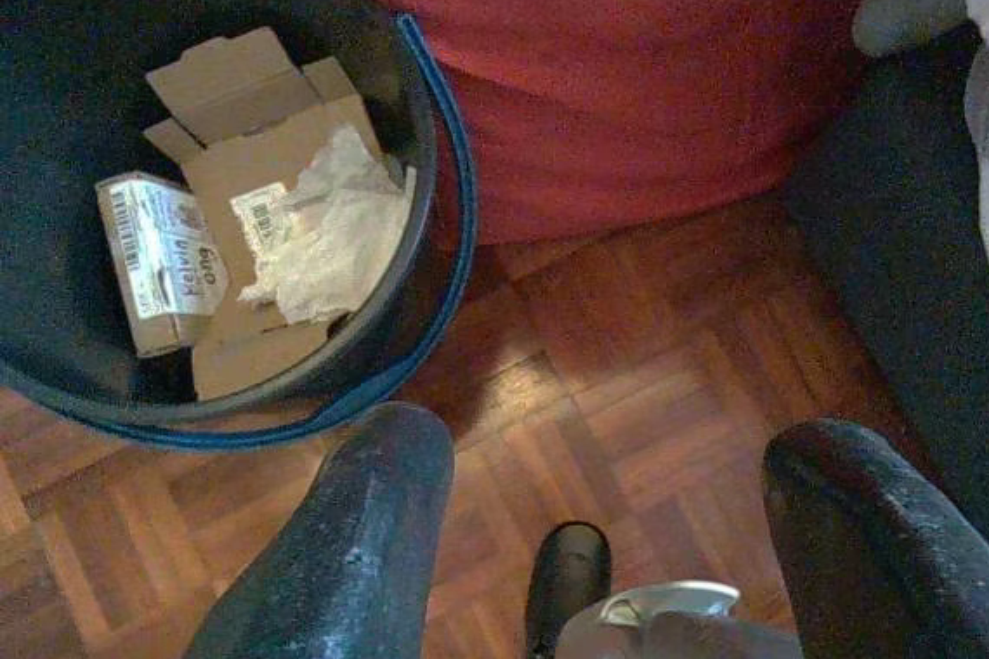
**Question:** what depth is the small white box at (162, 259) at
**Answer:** 19.6 in.

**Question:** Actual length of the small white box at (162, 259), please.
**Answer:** 4.9 in.

